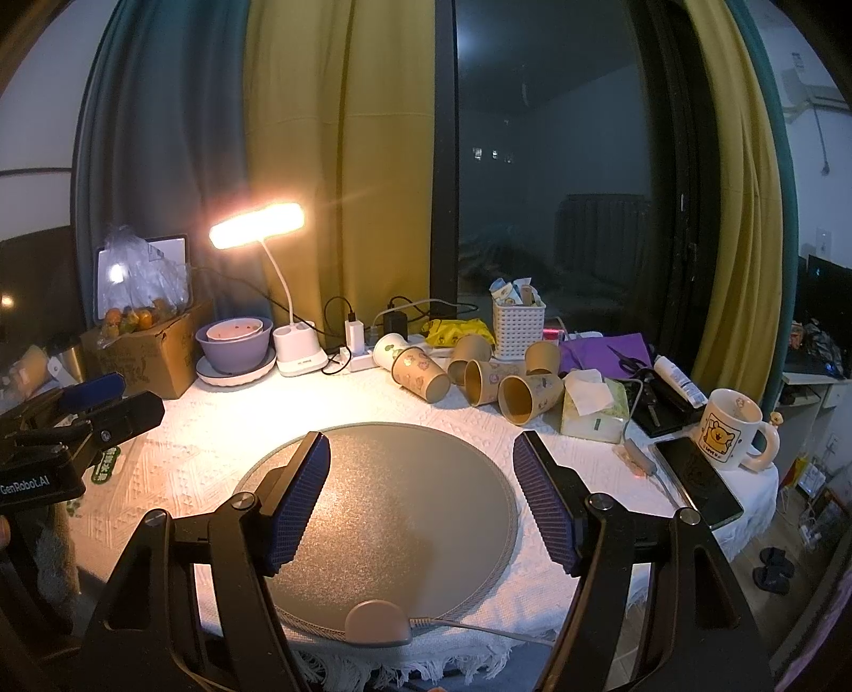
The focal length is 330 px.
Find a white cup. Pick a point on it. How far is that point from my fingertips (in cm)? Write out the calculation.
Where the fingertips would meet: pixel (424, 439), depth ≈ 12.9 cm
White cup: pixel (388, 348), depth ≈ 59.0 cm
Forward = object depth - fingertip depth = 59.0 - 12.9 = 46.1 cm
Right of the fingertips ≈ -6.0 cm
Down from the fingertips ≈ -3.6 cm
Distance = sqrt(forward^2 + right^2 + down^2) = sqrt(46.1^2 + (-6.0)^2 + (-3.6)^2) = 46.6 cm
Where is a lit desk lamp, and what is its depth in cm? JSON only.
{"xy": [258, 226], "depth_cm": 43.5}
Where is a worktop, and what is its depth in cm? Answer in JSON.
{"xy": [202, 452], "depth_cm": 36.7}
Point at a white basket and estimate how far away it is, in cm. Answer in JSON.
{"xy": [519, 324], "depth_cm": 62.7}
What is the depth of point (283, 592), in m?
0.207
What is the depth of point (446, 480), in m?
0.352
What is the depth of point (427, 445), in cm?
41.4
